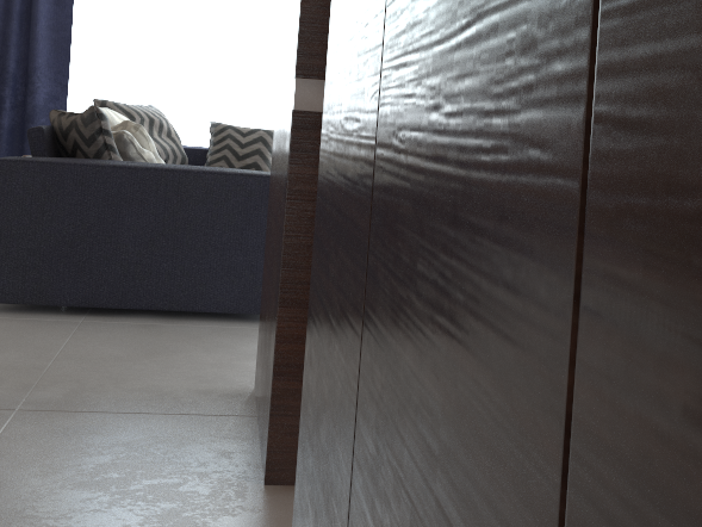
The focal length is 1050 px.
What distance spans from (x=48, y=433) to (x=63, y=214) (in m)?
1.36

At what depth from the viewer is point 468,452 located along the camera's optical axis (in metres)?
0.49

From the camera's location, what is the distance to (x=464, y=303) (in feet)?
1.67

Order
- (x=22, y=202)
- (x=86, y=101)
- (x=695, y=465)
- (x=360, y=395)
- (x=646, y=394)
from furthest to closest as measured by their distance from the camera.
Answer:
1. (x=86, y=101)
2. (x=22, y=202)
3. (x=360, y=395)
4. (x=646, y=394)
5. (x=695, y=465)

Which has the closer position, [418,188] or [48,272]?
[418,188]

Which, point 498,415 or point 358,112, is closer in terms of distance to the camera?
point 498,415

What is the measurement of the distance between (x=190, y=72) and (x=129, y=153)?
2.98 metres

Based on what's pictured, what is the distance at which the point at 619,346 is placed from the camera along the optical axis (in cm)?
31

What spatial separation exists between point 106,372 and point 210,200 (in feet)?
2.90

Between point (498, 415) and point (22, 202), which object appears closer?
point (498, 415)

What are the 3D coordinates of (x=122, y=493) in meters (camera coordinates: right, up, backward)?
(-0.40, -0.40, -1.97)

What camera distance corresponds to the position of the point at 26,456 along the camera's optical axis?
2143 millimetres

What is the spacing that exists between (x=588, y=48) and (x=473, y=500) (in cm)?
22

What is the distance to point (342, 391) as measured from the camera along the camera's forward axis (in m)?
0.96

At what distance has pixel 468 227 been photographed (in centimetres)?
51

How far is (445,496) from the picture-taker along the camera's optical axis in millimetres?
531

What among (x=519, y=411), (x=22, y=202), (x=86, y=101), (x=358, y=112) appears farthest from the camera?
(x=86, y=101)

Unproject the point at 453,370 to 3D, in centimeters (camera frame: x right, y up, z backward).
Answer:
(5, -5, -53)

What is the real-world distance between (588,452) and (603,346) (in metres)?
0.03

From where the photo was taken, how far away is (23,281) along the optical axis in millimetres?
3524

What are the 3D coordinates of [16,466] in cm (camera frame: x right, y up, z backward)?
(-62, -37, -208)

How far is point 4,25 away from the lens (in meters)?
6.52

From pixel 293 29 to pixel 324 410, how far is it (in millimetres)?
1186
